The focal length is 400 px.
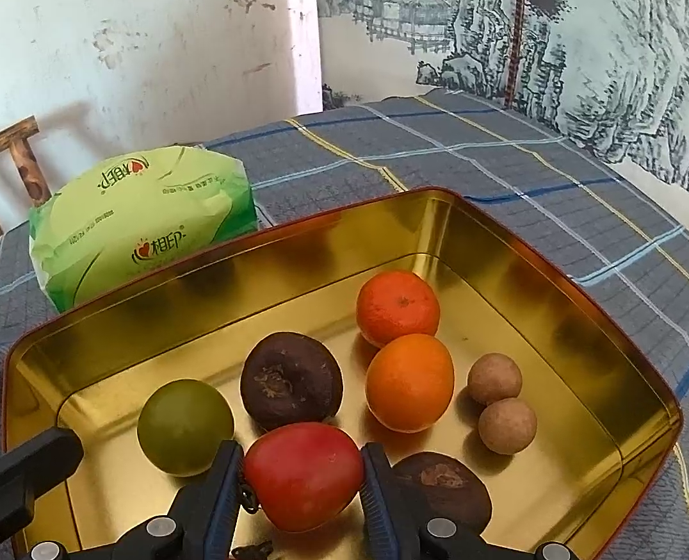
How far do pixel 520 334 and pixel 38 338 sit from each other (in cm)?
23.8

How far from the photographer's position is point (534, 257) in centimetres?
17.6

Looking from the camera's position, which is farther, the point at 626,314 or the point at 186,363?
the point at 626,314

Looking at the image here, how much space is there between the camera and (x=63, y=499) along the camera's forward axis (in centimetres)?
11.3

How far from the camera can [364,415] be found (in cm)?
16.4

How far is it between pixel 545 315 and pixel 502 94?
58.4cm

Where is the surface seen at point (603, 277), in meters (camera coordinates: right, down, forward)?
(0.196, -0.011, 0.252)

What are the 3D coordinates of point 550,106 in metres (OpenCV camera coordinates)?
(0.346, -0.303, 0.552)

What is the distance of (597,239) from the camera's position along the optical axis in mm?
292

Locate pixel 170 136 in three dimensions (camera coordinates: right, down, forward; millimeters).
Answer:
(-401, -361, 844)

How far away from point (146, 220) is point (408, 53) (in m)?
0.712

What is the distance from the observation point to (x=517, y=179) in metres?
0.353

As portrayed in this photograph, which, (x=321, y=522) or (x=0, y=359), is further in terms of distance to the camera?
(x=0, y=359)

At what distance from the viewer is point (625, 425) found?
143 mm

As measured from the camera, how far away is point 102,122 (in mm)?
711

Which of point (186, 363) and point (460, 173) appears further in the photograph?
point (460, 173)

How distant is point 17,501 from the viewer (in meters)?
0.060

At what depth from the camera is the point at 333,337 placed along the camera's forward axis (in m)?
0.196

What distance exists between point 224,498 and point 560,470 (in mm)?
147

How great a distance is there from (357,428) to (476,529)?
6.9 cm

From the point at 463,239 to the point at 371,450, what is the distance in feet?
0.473

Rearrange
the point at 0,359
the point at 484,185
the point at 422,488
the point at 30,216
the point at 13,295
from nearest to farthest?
the point at 422,488
the point at 0,359
the point at 30,216
the point at 13,295
the point at 484,185

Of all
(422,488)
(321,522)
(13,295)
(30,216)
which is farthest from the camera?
(13,295)
